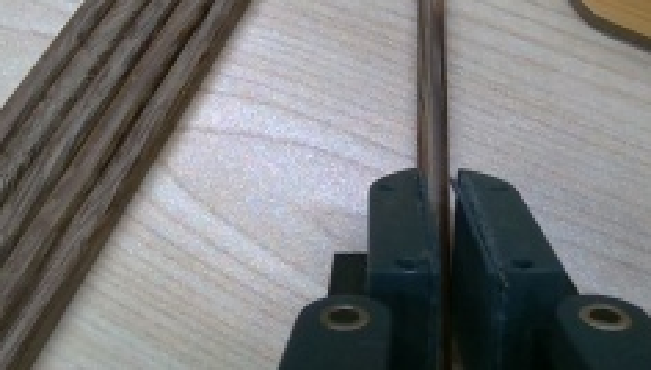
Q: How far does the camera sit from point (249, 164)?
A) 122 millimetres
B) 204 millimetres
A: A
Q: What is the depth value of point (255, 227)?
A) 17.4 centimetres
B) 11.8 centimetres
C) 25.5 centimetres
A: B
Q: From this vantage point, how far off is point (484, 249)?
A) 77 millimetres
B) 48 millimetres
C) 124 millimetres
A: A
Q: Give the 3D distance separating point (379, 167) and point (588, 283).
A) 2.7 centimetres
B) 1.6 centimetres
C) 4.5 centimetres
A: C
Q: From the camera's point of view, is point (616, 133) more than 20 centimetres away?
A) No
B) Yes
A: A
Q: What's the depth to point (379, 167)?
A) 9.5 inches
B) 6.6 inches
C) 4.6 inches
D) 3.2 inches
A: C
